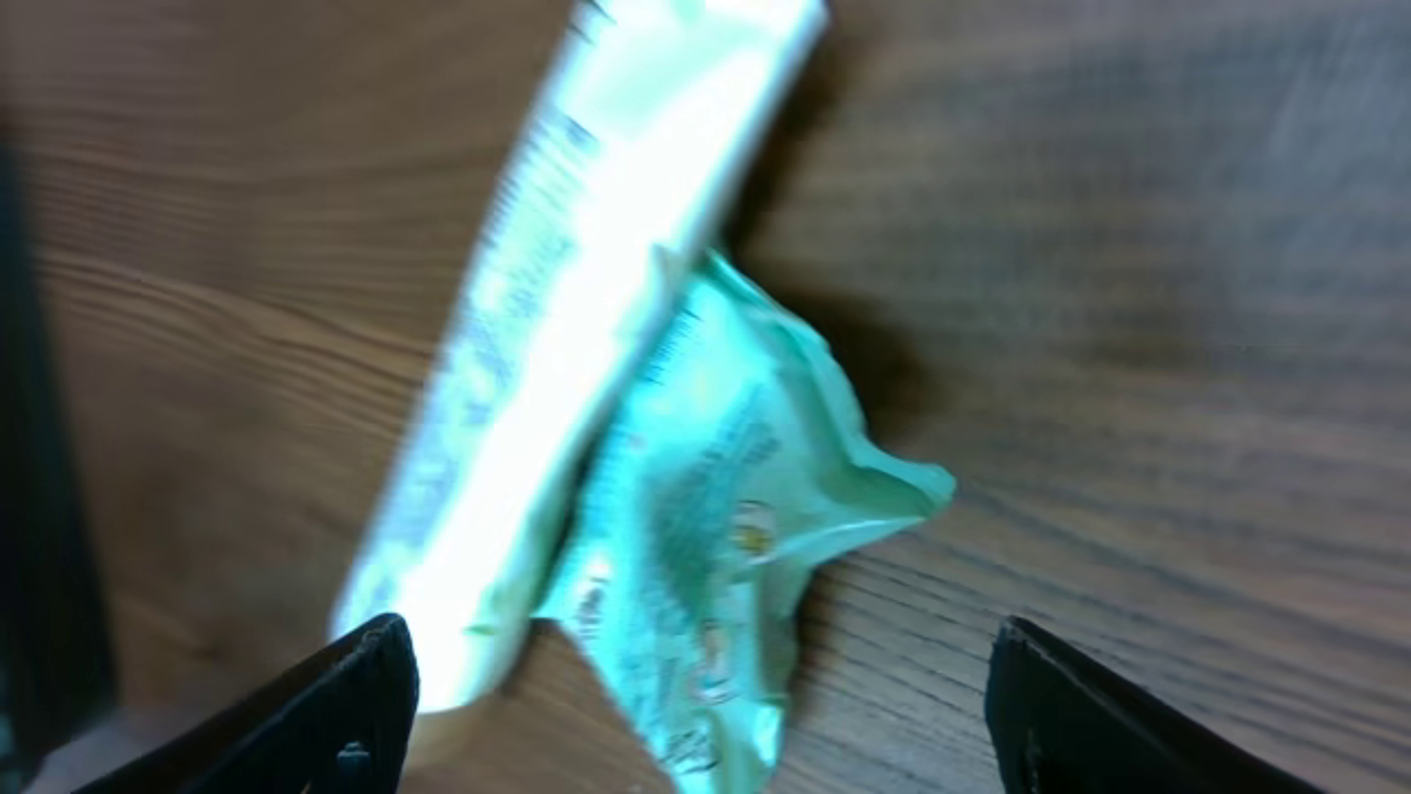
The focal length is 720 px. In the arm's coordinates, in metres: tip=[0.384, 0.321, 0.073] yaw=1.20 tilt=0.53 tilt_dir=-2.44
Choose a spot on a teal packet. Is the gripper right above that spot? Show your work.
Teal packet: at (741, 486)
Spot straight below the gripper: (783, 568)
Offset right in the picture ≈ -0.009 m
Offset up in the picture ≈ 0.013 m
Picture right, in the arm's axes = (cos(yaw), sin(yaw)) = (cos(1.20), sin(1.20)) = (0.362, 0.932)
Picture up, in the arm's axes = (-sin(yaw), cos(yaw)) = (-0.932, 0.362)
Move = offset right * picture right + offset up * picture up = -0.009 * (0.362, 0.932) + 0.013 * (-0.932, 0.362) = (-0.015, -0.004) m
New position = tip + move = (0.384, 0.321) + (-0.015, -0.004) = (0.369, 0.317) m
Length of the move = sqrt((-0.015)^2 + (-0.004)^2) = 0.016 m
Lined up (within 0.02 m)? 0.016 < 0.02, so yes
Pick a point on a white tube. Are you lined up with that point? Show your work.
White tube: at (673, 73)
Spot straight below the gripper: (783, 568)
Offset right in the picture ≈ -0.024 m
Offset up in the picture ≈ 0.083 m
Picture right, in the arm's axes = (cos(yaw), sin(yaw)) = (cos(1.20), sin(1.20)) = (0.362, 0.932)
Picture up, in the arm's axes = (-sin(yaw), cos(yaw)) = (-0.932, 0.362)
Move = offset right * picture right + offset up * picture up = -0.024 * (0.362, 0.932) + 0.083 * (-0.932, 0.362) = (-0.086, 0.008) m
New position = tip + move = (0.384, 0.321) + (-0.086, 0.008) = (0.298, 0.329) m
Length of the move = sqrt((-0.086)^2 + 0.008^2) = 0.086 m
Lined up (within 0.02 m)? 0.086 >= 0.02, so no
